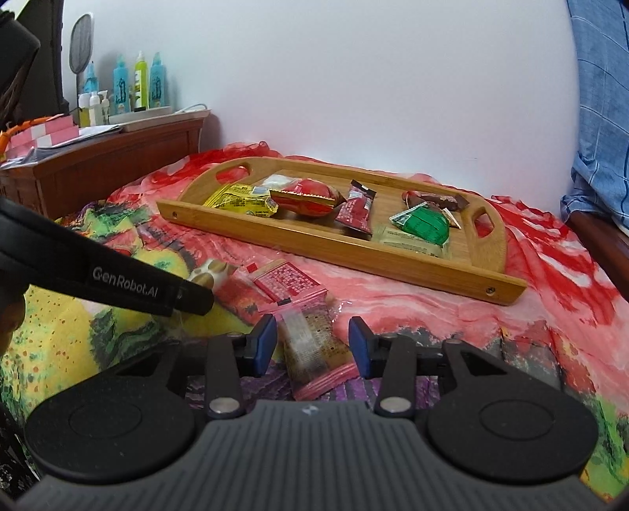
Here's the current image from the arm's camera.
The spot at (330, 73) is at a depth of 23.6 inches.
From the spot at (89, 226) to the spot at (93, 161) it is 7.6 inches.
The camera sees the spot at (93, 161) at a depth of 16.4 inches.
